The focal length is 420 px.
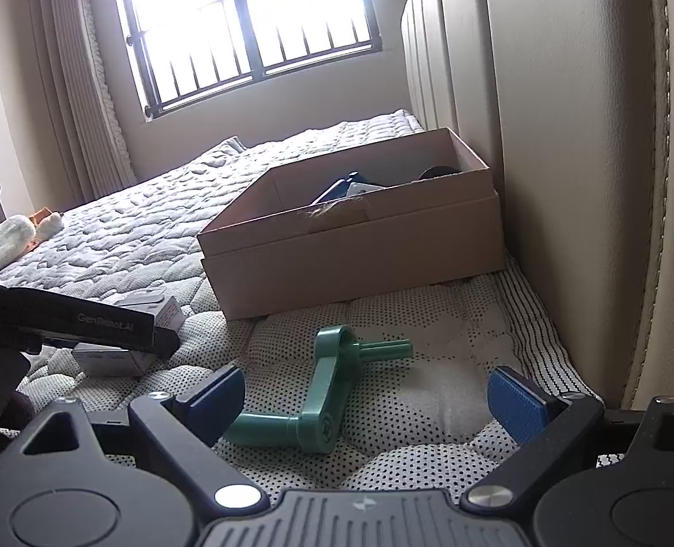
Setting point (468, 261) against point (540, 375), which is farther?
point (468, 261)

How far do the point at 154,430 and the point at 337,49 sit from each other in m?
2.27

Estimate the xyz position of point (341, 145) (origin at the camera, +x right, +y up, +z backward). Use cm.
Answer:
(0.9, 28.2, -91.8)

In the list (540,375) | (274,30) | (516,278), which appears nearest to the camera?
(540,375)

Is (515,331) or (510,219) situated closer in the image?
(515,331)

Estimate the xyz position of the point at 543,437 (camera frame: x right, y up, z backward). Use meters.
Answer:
(0.039, -0.032, -0.071)

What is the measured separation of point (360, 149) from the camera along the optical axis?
0.42 m

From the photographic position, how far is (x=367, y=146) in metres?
0.42

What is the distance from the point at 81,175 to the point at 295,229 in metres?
2.55

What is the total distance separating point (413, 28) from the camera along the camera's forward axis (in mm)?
754

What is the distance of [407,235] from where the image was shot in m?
0.26

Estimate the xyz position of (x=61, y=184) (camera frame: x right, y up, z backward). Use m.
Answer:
(-1.689, 0.535, -2.184)

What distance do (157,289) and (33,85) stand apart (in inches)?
100.87

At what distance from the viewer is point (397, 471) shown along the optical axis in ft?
0.48

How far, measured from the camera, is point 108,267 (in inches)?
20.93

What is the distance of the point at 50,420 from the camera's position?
7.1 cm

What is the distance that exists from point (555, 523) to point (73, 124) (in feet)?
9.09

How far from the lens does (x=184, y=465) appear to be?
64 millimetres

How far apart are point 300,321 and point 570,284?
0.535 ft

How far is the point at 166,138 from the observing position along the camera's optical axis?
2.22 meters

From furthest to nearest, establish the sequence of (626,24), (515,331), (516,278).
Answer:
(516,278)
(515,331)
(626,24)

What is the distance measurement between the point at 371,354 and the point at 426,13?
1.685 ft

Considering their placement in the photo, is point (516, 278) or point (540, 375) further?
point (516, 278)
